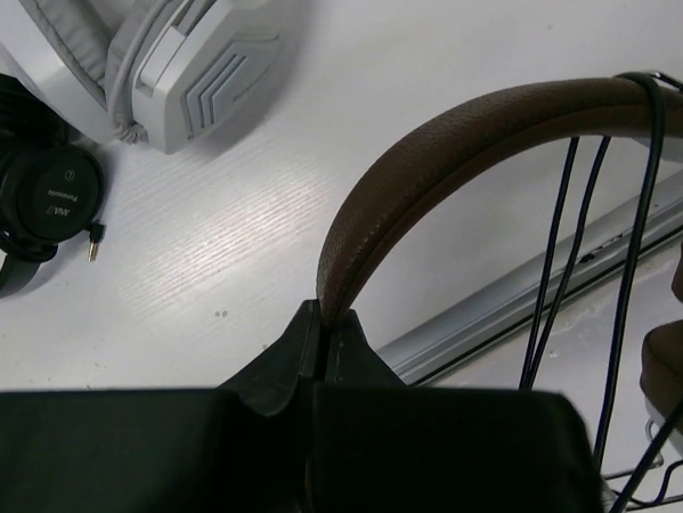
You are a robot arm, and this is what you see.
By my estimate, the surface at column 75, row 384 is 33.8 cm from the camera.
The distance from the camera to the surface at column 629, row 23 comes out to 30.9 cm.
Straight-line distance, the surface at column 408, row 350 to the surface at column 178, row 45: 24.5 cm.
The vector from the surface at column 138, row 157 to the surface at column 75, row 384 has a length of 17.8 cm.
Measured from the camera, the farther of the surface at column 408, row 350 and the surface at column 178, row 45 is the surface at column 408, row 350.
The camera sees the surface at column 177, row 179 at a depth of 32.3 cm.
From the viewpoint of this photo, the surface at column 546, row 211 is 32.2 cm away.
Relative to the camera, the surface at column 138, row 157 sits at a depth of 32.2 cm.
